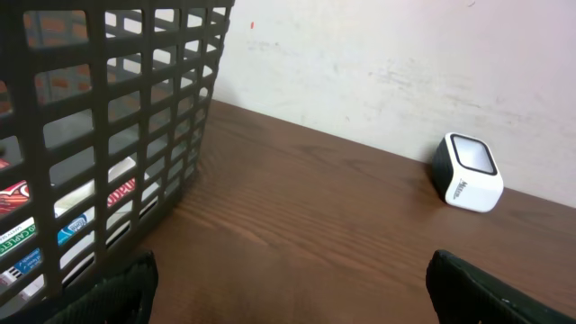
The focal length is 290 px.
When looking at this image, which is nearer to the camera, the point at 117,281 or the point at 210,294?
the point at 117,281

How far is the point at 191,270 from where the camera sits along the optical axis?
0.27 meters

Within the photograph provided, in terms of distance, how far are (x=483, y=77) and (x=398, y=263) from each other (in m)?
0.39

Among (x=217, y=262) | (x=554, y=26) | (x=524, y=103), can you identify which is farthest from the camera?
(x=524, y=103)

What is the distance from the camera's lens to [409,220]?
42.3 cm

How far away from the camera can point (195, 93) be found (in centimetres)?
25.4

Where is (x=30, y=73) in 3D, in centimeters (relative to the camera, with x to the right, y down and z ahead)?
(-9.8, -3.4, 10.9)

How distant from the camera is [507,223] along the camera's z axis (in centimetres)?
48.0

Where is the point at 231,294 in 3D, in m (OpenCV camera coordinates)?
(-0.053, 0.120, 0.263)

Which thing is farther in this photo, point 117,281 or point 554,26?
point 554,26

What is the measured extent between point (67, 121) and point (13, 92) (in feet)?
1.05

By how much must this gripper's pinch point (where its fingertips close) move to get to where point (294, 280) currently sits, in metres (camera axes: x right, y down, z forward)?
(0.005, 0.085, 0.197)

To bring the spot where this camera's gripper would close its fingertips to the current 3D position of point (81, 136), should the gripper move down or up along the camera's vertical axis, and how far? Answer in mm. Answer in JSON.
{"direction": "up", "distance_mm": 47}

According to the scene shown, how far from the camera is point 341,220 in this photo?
0.39m

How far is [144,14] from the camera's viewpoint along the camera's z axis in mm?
154

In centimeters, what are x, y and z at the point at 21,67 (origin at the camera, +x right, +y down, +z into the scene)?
(-9.8, -3.5, 10.5)

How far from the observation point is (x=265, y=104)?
62.3cm

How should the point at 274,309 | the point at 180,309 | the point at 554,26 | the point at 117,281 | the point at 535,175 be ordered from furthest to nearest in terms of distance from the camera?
the point at 535,175 → the point at 554,26 → the point at 274,309 → the point at 180,309 → the point at 117,281

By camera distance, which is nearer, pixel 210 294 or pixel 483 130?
pixel 210 294

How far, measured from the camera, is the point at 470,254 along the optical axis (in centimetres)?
39.3

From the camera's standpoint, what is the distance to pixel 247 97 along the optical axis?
0.62 m

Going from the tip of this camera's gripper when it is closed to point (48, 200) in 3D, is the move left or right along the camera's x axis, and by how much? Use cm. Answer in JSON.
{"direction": "left", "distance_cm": 11.8}

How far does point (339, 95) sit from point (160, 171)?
41.3 centimetres

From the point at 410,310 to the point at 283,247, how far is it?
0.14m

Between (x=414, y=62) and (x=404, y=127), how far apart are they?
4.91 inches

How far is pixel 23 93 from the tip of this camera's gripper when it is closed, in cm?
11.8

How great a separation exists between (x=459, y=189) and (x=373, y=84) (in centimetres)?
24.2
